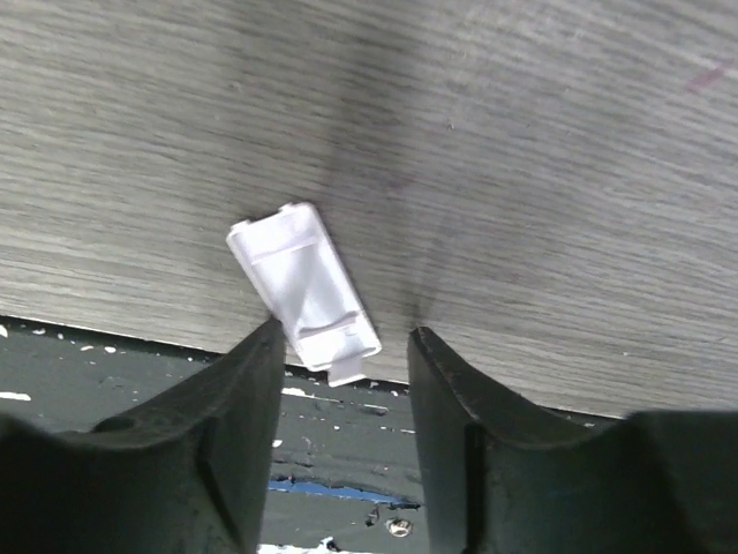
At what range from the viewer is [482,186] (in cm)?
12.6

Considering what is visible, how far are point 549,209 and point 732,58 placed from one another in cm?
5.0

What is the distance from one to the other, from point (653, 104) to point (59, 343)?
0.568 ft

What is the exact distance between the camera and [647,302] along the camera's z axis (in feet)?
0.505

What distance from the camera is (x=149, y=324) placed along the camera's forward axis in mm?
146

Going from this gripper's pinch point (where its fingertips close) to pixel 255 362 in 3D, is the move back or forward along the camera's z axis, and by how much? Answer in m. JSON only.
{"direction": "back", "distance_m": 0.040}

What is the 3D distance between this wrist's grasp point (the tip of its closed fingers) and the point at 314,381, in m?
0.025

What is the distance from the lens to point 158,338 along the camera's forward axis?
0.488 feet

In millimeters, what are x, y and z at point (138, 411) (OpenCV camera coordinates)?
(-39, 22, 82)

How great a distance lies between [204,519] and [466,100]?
98mm

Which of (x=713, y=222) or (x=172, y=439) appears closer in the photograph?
(x=172, y=439)

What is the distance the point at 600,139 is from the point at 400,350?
8.2 cm

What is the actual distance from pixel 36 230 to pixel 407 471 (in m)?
0.152

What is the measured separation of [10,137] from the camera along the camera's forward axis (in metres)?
0.110

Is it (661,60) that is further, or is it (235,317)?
(235,317)

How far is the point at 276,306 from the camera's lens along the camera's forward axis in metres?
0.145

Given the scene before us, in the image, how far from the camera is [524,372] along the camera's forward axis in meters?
0.169

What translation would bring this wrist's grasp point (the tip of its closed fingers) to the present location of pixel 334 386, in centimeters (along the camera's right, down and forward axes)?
(-0.4, 1.9, 1.5)

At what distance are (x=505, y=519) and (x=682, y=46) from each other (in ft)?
0.350

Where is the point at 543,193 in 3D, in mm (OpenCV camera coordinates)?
(45, -21, 129)

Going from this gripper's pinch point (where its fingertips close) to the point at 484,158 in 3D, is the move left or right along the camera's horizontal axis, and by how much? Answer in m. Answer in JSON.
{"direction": "right", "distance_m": 0.035}

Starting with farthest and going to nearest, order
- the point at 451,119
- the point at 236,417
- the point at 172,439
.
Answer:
the point at 451,119
the point at 236,417
the point at 172,439

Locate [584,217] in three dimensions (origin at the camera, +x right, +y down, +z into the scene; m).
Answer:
(0.057, -0.016, 0.134)

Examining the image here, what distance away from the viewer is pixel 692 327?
162 millimetres

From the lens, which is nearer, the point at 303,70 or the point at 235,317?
the point at 303,70

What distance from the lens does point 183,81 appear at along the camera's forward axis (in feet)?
0.348

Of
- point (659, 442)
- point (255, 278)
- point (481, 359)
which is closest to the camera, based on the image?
point (659, 442)
